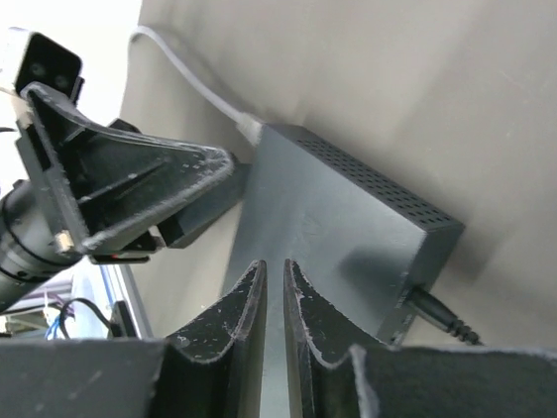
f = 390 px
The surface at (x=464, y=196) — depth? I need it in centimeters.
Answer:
13.3 cm or so.
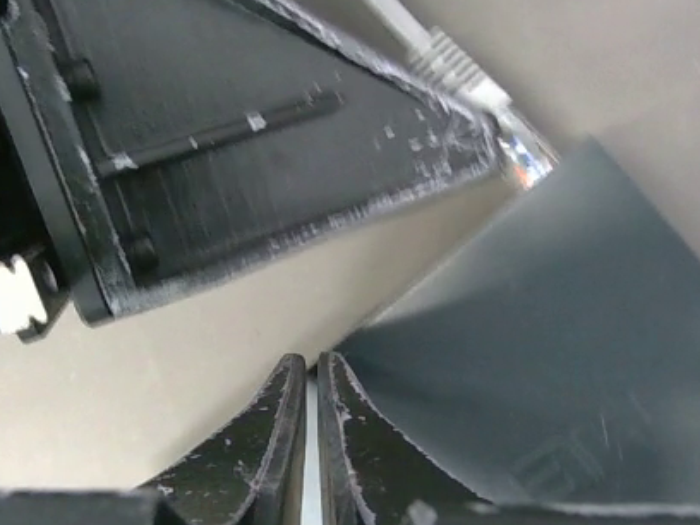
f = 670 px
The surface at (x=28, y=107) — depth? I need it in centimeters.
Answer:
9.5 cm or so.
